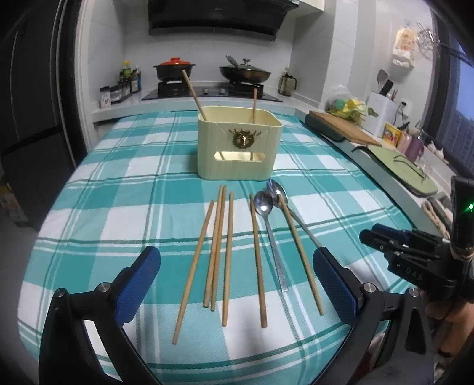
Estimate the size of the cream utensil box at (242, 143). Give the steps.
True span ≈ 15.4 cm
Edge pixels: (197, 142), (279, 144)
Apparent span = √((279 - 197)² + (144 - 142)²) = 82 px
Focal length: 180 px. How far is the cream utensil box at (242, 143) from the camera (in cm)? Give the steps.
Distance from the camera = focal length × true span / apparent span = 180 × 15.4 / 82 = 33.8 cm
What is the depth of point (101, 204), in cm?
28.0
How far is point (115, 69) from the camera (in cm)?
74.5
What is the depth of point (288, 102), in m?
0.94
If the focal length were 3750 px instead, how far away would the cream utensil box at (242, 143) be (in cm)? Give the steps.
Distance from the camera = focal length × true span / apparent span = 3750 × 15.4 / 82 = 704.3 cm
